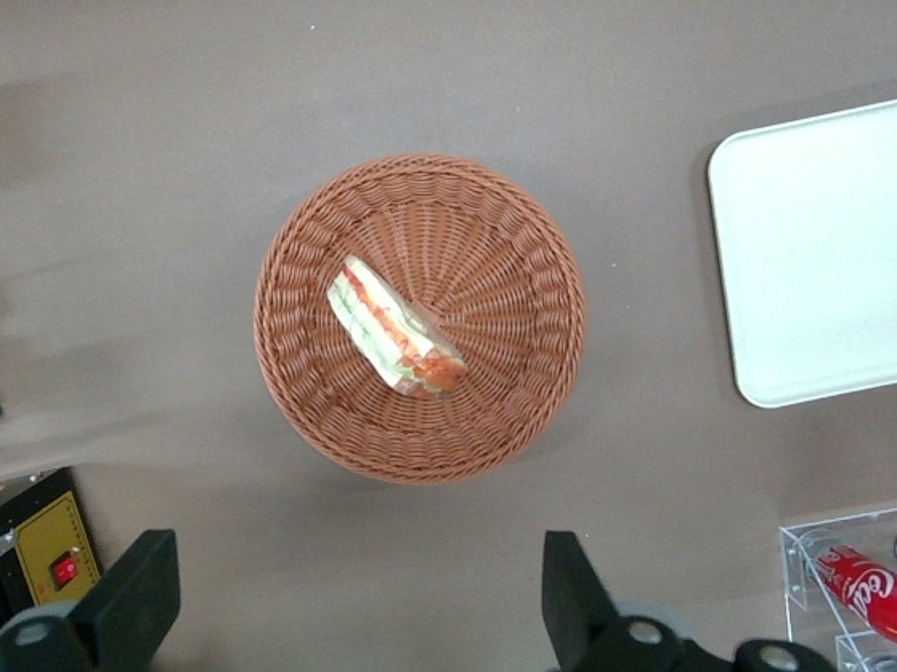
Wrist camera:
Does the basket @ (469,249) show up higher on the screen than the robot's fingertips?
Yes.
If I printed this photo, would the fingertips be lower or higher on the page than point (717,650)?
In the photo, the fingertips appear higher than point (717,650).
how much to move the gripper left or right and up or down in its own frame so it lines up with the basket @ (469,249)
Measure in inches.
Shift 2.7 inches right and 2.7 inches up.
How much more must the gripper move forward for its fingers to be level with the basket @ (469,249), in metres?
0.438 metres along the approach axis.
